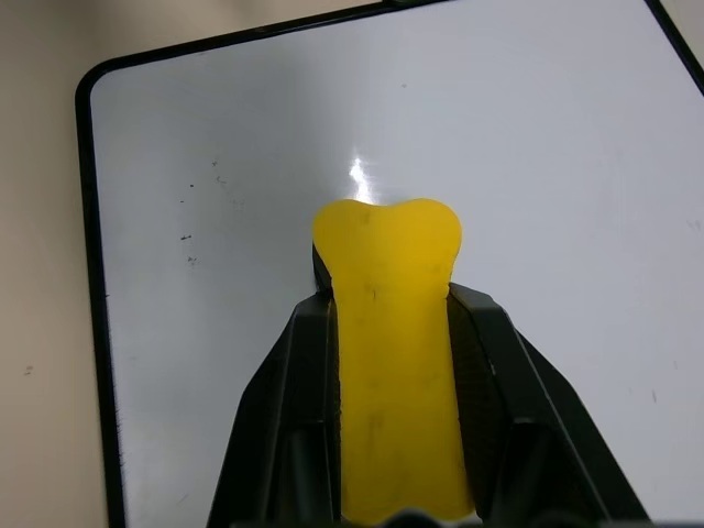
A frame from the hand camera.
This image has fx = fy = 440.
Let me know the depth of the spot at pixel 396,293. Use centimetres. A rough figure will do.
9cm
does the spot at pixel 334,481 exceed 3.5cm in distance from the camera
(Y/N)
Y
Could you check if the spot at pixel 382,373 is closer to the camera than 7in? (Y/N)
Y
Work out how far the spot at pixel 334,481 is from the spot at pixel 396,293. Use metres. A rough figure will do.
0.04m
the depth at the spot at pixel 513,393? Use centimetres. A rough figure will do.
6cm
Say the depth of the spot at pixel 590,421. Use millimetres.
63mm
